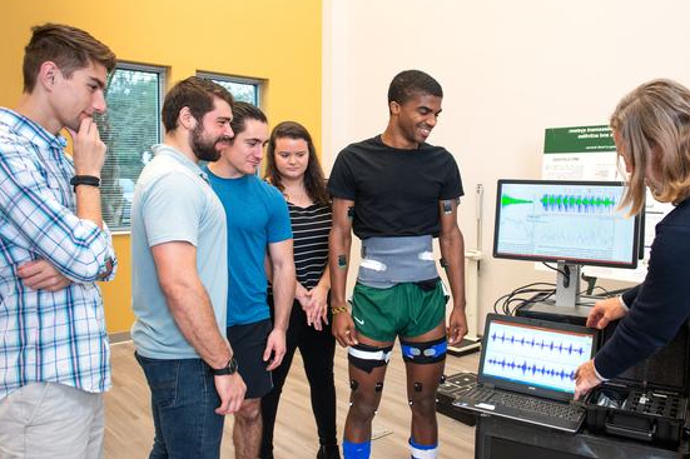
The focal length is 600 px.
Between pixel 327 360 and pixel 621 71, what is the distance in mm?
2579

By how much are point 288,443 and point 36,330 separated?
6.04 feet

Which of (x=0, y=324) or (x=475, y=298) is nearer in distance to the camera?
(x=0, y=324)

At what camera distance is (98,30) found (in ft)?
14.7

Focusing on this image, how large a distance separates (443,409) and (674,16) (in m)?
2.60

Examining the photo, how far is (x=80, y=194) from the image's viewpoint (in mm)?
1347

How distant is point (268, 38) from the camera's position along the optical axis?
5.30 metres

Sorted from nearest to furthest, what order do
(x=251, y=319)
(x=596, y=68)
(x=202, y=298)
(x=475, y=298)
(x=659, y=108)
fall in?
(x=659, y=108) < (x=202, y=298) < (x=251, y=319) < (x=596, y=68) < (x=475, y=298)

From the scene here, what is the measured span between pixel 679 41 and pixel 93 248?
11.1ft

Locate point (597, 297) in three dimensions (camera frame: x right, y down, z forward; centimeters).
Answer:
(91, 24, 210)

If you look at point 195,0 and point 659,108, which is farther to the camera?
point 195,0

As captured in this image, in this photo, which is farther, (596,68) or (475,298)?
(475,298)

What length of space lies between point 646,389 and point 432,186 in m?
0.94

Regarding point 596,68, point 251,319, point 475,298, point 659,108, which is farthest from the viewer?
point 475,298

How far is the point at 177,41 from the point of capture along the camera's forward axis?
15.8ft

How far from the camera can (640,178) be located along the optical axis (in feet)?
4.24

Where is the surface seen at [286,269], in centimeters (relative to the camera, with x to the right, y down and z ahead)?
(-21, 14, 216)

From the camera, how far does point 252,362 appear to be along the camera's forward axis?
2015mm

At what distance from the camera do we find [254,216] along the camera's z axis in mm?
2010

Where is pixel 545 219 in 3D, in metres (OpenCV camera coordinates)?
(0.66, -0.03, 1.94)

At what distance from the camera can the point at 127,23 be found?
4601mm

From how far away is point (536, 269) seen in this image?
405 centimetres

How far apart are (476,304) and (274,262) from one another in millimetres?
2658
